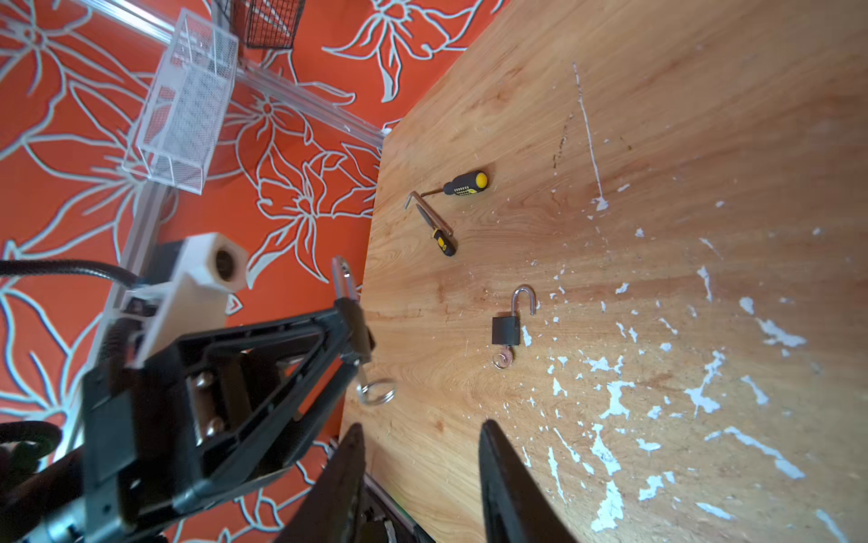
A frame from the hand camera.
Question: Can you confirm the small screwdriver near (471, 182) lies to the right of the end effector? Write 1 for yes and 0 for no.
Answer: 1

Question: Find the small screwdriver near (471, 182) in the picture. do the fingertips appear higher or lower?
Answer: lower

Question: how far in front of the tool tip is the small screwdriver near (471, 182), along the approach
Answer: 13.9 inches

